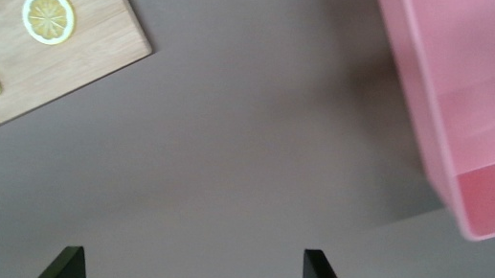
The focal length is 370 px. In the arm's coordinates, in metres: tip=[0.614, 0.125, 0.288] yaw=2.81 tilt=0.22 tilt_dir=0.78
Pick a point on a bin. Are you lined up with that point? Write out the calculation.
Bin: pixel (459, 61)
Spot straight below the gripper: (234, 95)
Error right in the picture ~ 0.248 m
Error up in the picture ~ 0.042 m
Picture right, in the arm's axes = (cos(yaw), sin(yaw)) = (cos(2.81), sin(2.81)) = (-0.946, 0.326)
Picture up, in the arm's axes = (-sin(yaw), cos(yaw)) = (-0.326, -0.946)
Move = error right * picture right + error up * picture up = 0.248 * (-0.946, 0.326) + 0.042 * (-0.326, -0.946) = (-0.248, 0.041) m
New position = tip + move = (0.614, 0.125) + (-0.248, 0.041) = (0.366, 0.166) m
Length of the move = sqrt((-0.248)**2 + 0.041**2) = 0.251 m
Lined up (within 0.02 m)? 0.251 >= 0.02, so no
